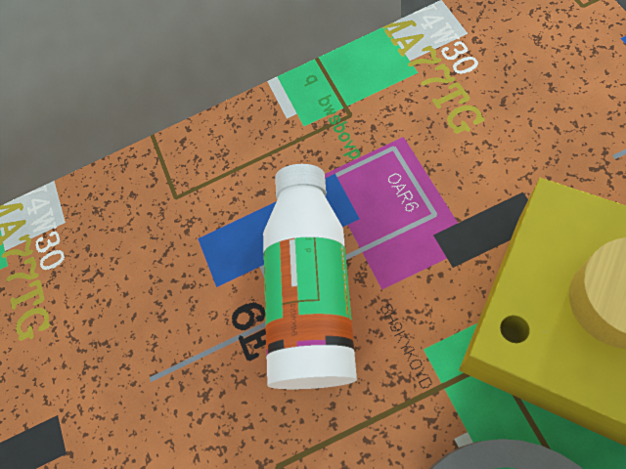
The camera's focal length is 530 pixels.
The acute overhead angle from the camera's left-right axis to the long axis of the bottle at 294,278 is 86 degrees.
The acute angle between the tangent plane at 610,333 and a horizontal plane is 90 degrees.
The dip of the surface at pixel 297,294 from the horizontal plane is 4 degrees.
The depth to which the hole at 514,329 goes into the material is 24 mm.
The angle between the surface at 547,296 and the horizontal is 0 degrees.
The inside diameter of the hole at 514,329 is 13 mm.
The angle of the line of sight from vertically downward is 24 degrees.
